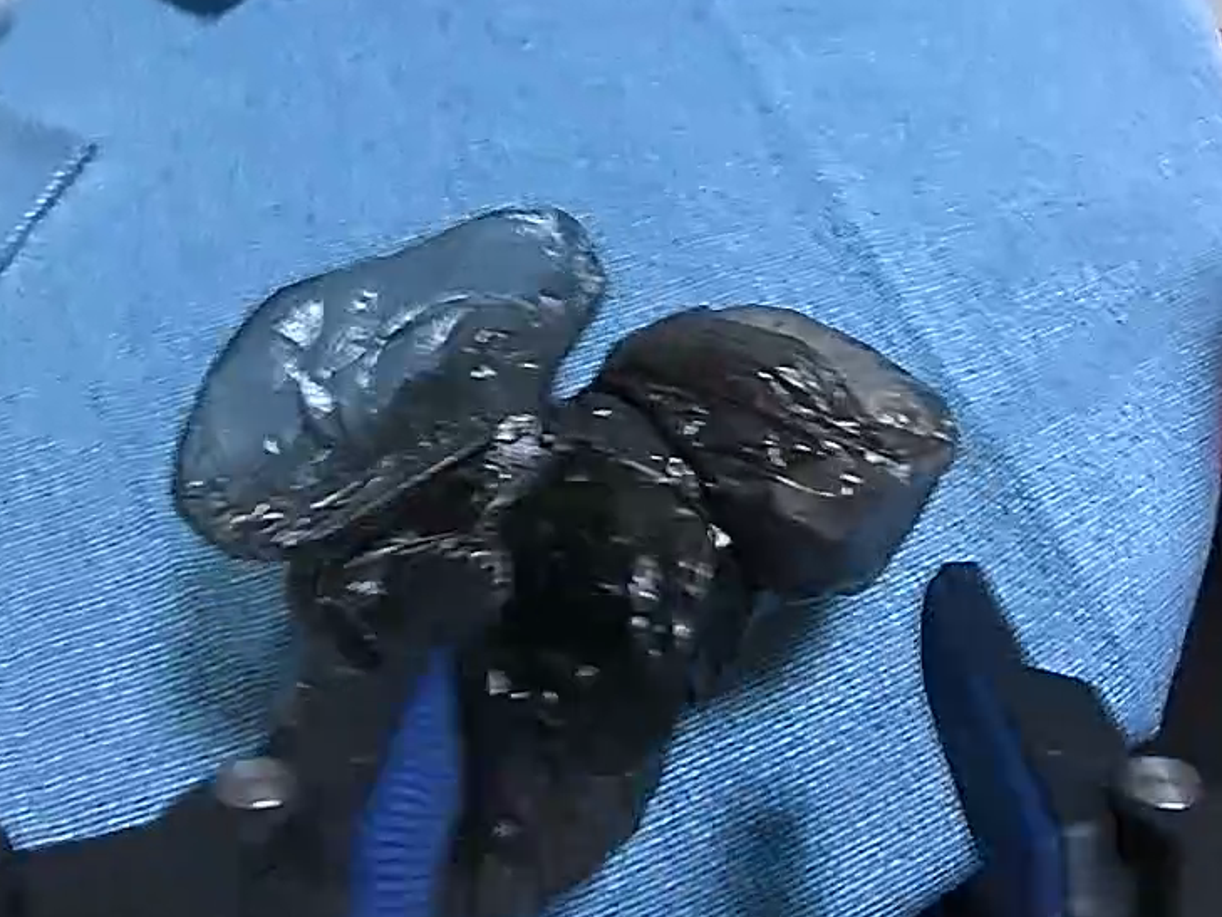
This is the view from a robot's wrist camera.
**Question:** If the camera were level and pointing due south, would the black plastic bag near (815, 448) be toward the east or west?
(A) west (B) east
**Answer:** (A) west

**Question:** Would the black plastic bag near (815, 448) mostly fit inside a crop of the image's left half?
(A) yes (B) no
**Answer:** (B) no

